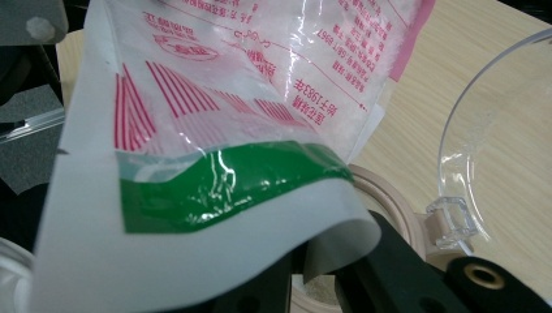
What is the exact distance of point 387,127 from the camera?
28.3 cm

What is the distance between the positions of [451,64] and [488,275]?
347 mm

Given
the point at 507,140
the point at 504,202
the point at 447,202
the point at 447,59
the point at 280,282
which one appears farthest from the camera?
the point at 447,59

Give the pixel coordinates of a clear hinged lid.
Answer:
(481,150)

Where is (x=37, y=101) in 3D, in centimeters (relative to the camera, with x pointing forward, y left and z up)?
(128.9, 109.5, 25.3)

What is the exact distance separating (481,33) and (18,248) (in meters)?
0.587

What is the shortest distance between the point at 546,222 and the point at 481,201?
46 millimetres

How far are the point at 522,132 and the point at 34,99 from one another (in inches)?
67.31

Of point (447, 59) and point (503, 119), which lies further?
point (447, 59)

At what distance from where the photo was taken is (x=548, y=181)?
0.241 meters

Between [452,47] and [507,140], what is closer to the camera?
[507,140]

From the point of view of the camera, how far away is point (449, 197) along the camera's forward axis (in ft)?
0.394

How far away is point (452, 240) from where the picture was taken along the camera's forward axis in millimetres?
111

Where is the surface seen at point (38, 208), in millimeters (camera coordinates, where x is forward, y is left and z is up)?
(314, 265, -58)

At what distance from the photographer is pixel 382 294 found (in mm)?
55

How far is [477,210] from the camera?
0.749 ft

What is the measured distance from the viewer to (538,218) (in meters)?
0.222

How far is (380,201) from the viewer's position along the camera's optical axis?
0.139 m
